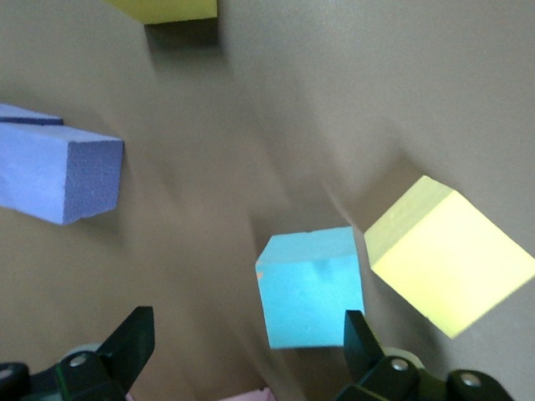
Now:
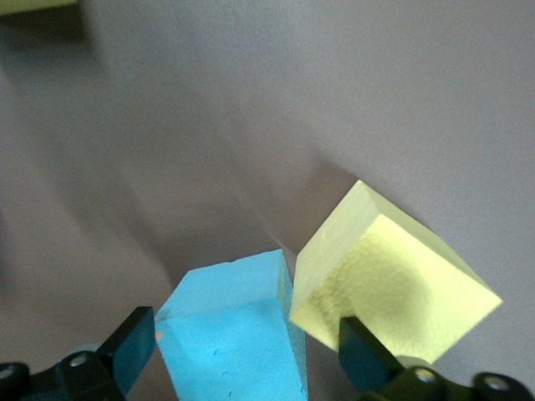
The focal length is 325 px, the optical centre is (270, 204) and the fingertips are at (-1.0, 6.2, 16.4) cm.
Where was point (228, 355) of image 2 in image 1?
[311, 295]
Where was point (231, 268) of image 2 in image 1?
[310, 236]
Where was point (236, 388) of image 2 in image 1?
[314, 320]
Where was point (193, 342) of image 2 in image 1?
[286, 281]
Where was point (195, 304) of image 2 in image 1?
[288, 256]
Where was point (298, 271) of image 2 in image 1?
[370, 240]
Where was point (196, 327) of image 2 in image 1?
[291, 270]
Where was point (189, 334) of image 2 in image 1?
[281, 277]
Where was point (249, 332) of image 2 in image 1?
[330, 279]
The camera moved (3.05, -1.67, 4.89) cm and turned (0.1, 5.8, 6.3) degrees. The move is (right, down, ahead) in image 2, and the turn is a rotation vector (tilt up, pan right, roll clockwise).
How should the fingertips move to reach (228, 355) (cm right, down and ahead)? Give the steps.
Match in image 1: (311, 295)
Lens distortion: small
Without the rotation = (311, 295) rotated by (-0.1, -5.8, -6.3) degrees = (288, 292)
Disparity in y = 292 - 355 = -63 px
Pixels from centre = 292 - 204 = 88 px
Depth = (focal length · move down - pixels from centre · move ahead) / disparity = (325 · (-1.67) - 88 · 4.89) / (-63) = (-542.75 - 430.32) / (-63) = -973.07 / (-63) = 15.4 cm
Right of the camera = (x - centre x) · depth / focal length = (228 - 270) · 15.4 / 325 = -2.0 cm
Down from the camera = (y - centre y) · depth / focal length = (355 - 204) · 15.4 / 325 = 7.2 cm
Offset = (right, down, depth) - fingertips = (-2.0, 7.2, 15.4) - (-1.0, 6.2, 16.4) = (-1.0, 1.0, -1.0) cm
Would the fingertips close on that exact spot? yes
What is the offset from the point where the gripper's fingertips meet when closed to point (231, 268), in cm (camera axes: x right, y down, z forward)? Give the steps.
Match in image 1: (310, 236)
Lens distortion: small
Without the rotation = (310, 236) rotated by (-0.1, -5.8, -6.3) degrees = (280, 234)
Disparity in x = 280 - 231 = 49 px
Pixels from centre = 280 - 270 = 10 px
Depth = (focal length · move right - pixels from centre · move ahead) / disparity = (325 · 3.05 - 10 · 4.89) / 49 = (991.25 - 48.9) / 49 = 942.35 / 49 = 19.2 cm
Right of the camera = (x - centre x) · depth / focal length = (231 - 270) · 19.2 / 325 = -2.3 cm
Down from the camera = (y - centre y) · depth / focal length = (268 - 204) · 19.2 / 325 = 3.8 cm
Offset = (right, down, depth) - fingertips = (-2.3, 3.8, 19.2) - (-1.0, 6.2, 16.4) = (-1.3, -2.4, 2.8) cm
Would the fingertips close on that exact spot? no
